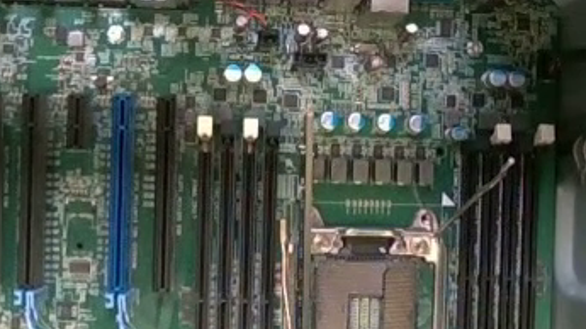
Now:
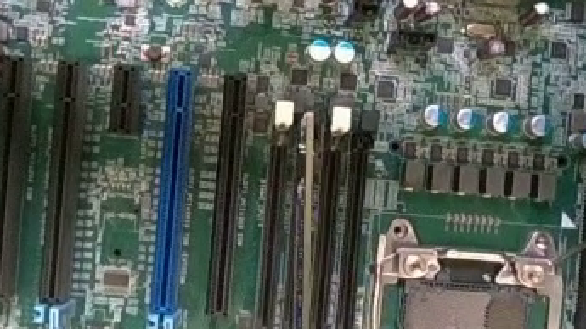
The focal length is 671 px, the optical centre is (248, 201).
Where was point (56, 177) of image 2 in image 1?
[26, 187]
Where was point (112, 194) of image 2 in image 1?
[73, 198]
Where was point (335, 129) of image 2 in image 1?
[247, 136]
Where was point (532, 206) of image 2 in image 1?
[417, 189]
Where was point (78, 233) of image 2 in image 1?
[47, 231]
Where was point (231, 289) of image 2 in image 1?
[173, 270]
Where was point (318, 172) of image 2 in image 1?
[239, 171]
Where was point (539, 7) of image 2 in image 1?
[409, 27]
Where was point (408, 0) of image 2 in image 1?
[302, 29]
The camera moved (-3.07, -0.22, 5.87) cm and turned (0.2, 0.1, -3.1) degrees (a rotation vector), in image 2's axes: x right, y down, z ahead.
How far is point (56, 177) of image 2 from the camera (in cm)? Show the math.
In image 1: (26, 187)
Lens distortion: small
With the camera's turn undone = (26, 187) rotated by (-0.2, -0.1, 3.1) degrees = (26, 177)
Shift in x = 26 - 56 = -30 px
Pixels from centre = 26 - 248 = -222 px
Depth = (focal length * move right - pixels from centre * move ahead) / shift = (671 * (-3.07) - (-222) * 5.87) / (-30) = (-2059.97 - (-1303.14)) / (-30) = -756.83 / (-30) = 25.2 cm
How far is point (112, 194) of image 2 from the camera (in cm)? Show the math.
In image 1: (73, 198)
Lens distortion: small
With the camera's turn undone = (73, 198) rotated by (-0.2, -0.1, 3.1) degrees = (72, 191)
Shift in x = 72 - 112 = -40 px
Pixels from centre = 72 - 248 = -176 px
Depth = (focal length * move right - pixels from centre * move ahead) / shift = (671 * (-3.07) - (-176) * 5.87) / (-40) = (-2059.97 - (-1033.12)) / (-40) = -1026.85 / (-40) = 25.7 cm
